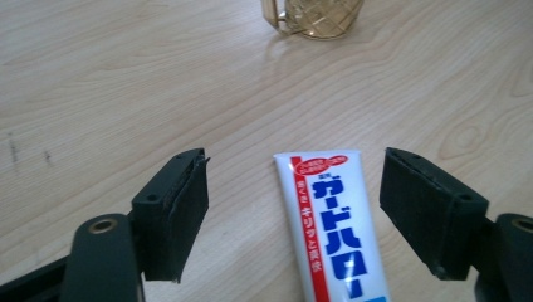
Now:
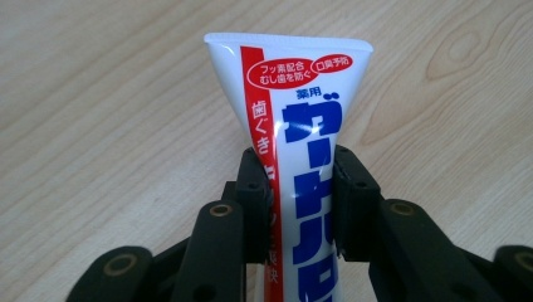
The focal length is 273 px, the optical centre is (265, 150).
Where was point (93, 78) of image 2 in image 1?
[188, 140]
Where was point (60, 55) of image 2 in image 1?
[168, 124]
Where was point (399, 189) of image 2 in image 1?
hidden
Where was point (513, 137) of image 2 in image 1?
[522, 210]
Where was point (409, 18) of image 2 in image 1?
[421, 114]
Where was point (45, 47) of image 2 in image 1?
[159, 118]
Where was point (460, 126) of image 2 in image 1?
hidden
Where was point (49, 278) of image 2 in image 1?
hidden
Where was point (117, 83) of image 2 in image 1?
[205, 145]
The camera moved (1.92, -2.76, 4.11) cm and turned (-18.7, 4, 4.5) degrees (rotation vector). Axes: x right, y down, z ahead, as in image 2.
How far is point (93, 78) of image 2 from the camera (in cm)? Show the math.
Match in image 1: (188, 140)
Lens distortion: small
Without the rotation = (188, 140) rotated by (18.7, -4, -4.5) degrees = (157, 53)
Parallax in x = 157 - 93 = 64 px
Pixels from centre = 157 - 265 = -108 px
Depth = (focal length * move right - pixels from centre * move ahead) / parallax = (273 * 1.92 - (-108) * 4.11) / 64 = (524.16 - (-443.88)) / 64 = 968.04 / 64 = 15.1 cm
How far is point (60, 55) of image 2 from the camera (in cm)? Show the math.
Match in image 1: (168, 124)
Lens distortion: small
Without the rotation = (168, 124) rotated by (18.7, -4, -4.5) degrees = (130, 35)
Parallax in x = 130 - 60 = 70 px
Pixels from centre = 130 - 265 = -135 px
Depth = (focal length * move right - pixels from centre * move ahead) / parallax = (273 * 1.92 - (-135) * 4.11) / 70 = (524.16 - (-554.85)) / 70 = 1079.01 / 70 = 15.4 cm
